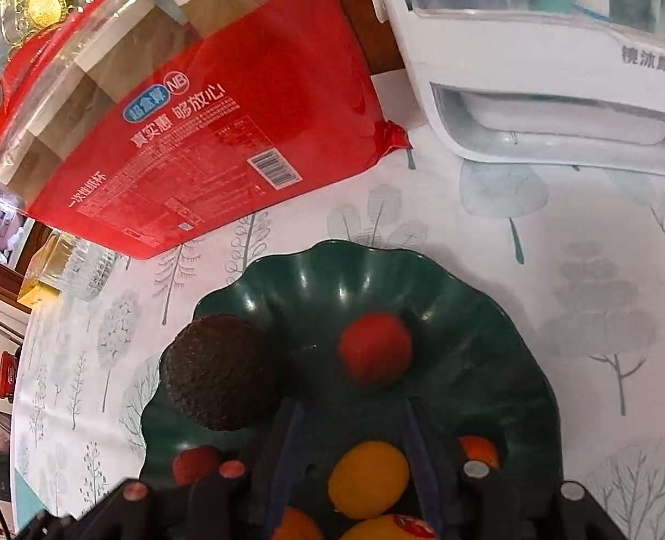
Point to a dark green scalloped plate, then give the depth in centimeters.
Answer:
(504, 337), 12.7 centimeters

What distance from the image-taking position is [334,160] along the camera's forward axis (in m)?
0.23

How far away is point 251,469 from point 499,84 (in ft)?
0.62

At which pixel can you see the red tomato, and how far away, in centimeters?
[376, 347], 14.0 centimeters

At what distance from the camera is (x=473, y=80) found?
136 mm

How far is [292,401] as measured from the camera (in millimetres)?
112

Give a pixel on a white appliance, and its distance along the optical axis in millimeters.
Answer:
(579, 87), 110 millimeters

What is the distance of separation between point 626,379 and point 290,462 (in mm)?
162

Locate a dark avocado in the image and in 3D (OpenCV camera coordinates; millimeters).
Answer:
[218,372], at (-53, 46, 142)

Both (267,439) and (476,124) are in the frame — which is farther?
(476,124)

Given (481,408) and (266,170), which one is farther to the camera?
(266,170)

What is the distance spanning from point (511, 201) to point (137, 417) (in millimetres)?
323

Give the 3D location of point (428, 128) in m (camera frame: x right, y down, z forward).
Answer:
(0.074, -0.115, 0.241)

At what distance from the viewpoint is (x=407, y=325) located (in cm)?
15.7

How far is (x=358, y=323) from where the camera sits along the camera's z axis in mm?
149

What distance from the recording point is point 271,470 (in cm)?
7.4

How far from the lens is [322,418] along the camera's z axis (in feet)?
0.52

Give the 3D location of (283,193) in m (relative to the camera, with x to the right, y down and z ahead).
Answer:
(-0.038, -0.060, 0.250)

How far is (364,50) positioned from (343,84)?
18.6 cm

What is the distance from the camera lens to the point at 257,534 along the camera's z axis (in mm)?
59

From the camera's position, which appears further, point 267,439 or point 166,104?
point 166,104
